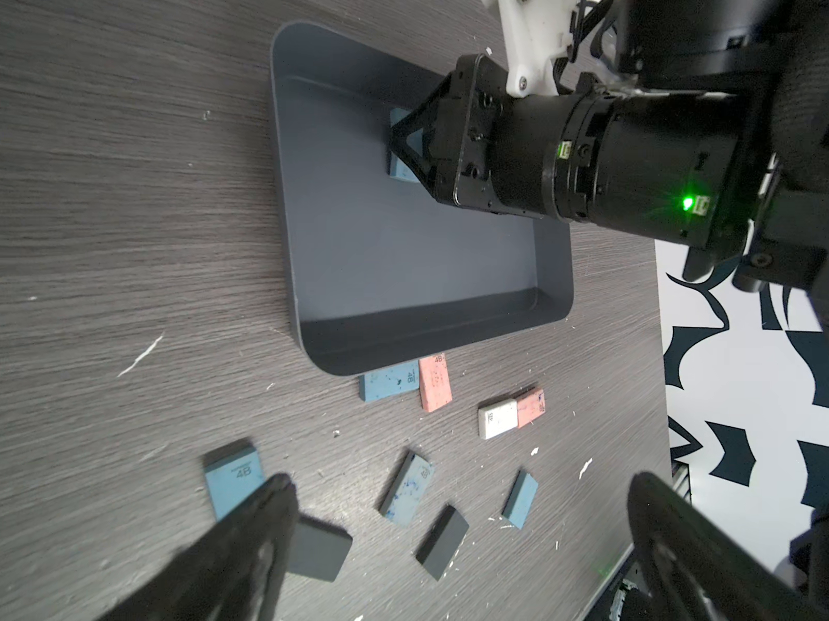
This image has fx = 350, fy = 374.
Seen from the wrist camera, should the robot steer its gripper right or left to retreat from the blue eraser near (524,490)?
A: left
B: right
A
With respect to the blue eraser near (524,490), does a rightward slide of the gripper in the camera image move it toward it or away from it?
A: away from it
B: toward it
B
